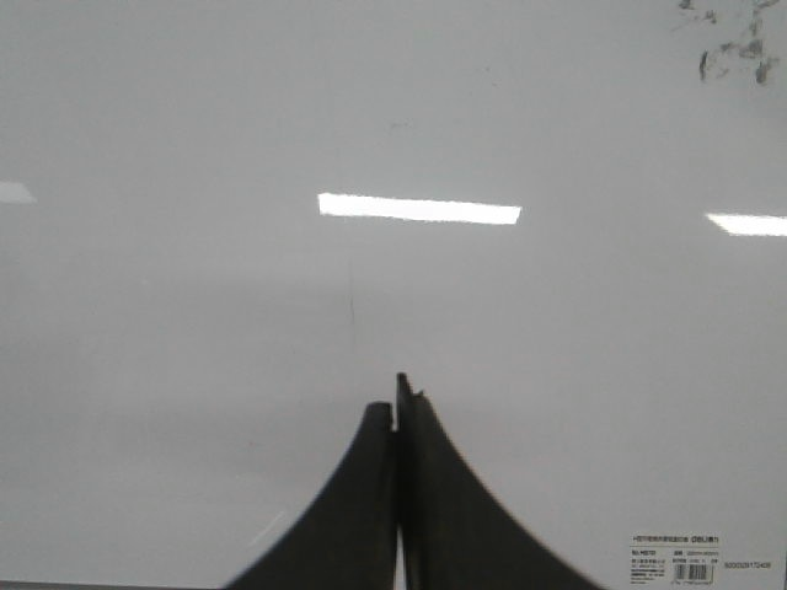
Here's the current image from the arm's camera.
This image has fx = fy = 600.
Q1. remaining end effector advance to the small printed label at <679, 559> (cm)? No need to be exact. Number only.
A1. 16

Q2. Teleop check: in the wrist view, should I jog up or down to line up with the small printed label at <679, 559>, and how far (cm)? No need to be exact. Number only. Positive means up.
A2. -19

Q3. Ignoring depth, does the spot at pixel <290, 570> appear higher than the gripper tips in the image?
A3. no

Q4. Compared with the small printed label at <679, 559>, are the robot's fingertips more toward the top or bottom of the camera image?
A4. top

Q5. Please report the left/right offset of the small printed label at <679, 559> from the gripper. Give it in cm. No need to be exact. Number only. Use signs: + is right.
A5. 15

